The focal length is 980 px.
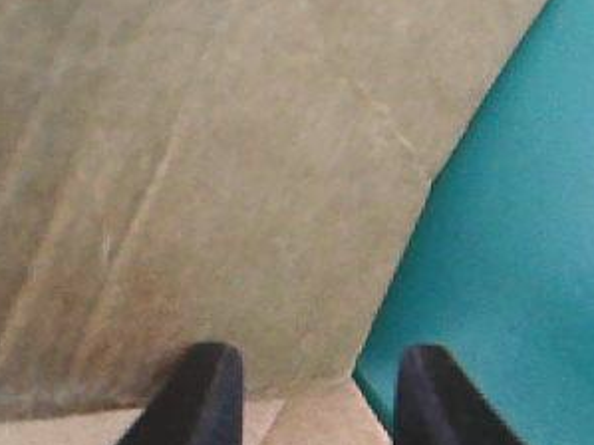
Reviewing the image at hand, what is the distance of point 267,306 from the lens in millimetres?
149

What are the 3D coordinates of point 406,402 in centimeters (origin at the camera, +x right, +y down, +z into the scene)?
(1.2, 1.9, 10.8)

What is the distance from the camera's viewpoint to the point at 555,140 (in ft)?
0.584

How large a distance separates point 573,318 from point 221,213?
0.270 feet

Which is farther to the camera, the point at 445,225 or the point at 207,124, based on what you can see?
the point at 445,225

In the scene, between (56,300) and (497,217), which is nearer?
(56,300)

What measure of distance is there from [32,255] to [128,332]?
24 millimetres

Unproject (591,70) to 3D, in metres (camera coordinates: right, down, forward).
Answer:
(0.053, -0.027, 0.175)

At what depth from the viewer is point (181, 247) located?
12.0 centimetres

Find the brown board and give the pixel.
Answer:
(72, 24)

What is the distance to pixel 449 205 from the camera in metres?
0.187

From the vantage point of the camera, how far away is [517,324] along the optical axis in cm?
18.3

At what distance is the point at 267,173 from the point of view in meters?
0.128

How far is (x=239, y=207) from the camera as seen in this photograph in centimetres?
12.7

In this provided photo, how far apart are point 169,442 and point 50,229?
0.95 inches

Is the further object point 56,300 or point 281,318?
point 281,318

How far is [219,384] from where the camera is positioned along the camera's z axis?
0.107m
